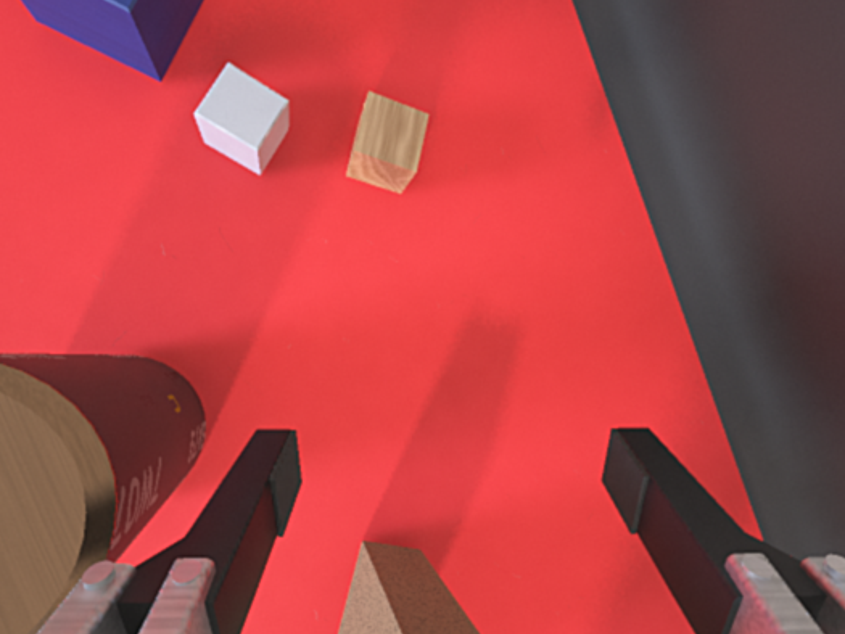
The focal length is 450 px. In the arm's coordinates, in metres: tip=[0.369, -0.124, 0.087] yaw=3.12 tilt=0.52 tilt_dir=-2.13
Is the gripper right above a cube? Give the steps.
Cube: at (387, 144)
Going straight down, the gripper lands at: (376, 410)
Gap right in the image ≈ -0.002 m
Gap up in the image ≈ 0.127 m
Image right, in the arm's axes = (cos(yaw), sin(yaw)) = (cos(3.12), sin(3.12)) = (-1.000, 0.022)
Image up, in the arm's axes = (-sin(yaw), cos(yaw)) = (-0.022, -1.000)
Move = gap right × image right + gap up × image up = -0.002 × (-1.000, 0.022) + 0.127 × (-0.022, -1.000) = (-0.001, -0.127) m
Target = tip + move = (0.369, -0.124) + (-0.001, -0.127) = (0.368, -0.251) m
Distance to move = √((-0.001)² + (-0.127)²) = 0.127 m
Lined up (within 0.02 m)? 0.127 ≥ 0.02, so no
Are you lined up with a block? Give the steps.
Block: at (243, 118)
Going straight down, the gripper lands at: (376, 410)
Gap right in the image ≈ -0.065 m
Gap up in the image ≈ 0.130 m
Image right, in the arm's axes = (cos(yaw), sin(yaw)) = (cos(3.12), sin(3.12)) = (-1.000, 0.022)
Image up, in the arm's axes = (-sin(yaw), cos(yaw)) = (-0.022, -1.000)
Move = gap right × image right + gap up × image up = -0.065 × (-1.000, 0.022) + 0.130 × (-0.022, -1.000) = (0.062, -0.131) m
Target = tip + move = (0.369, -0.124) + (0.062, -0.131) = (0.431, -0.255) m
Distance to move = √(0.062² + (-0.131)²) = 0.145 m
Lined up (within 0.02 m)? 0.145 ≥ 0.02, so no
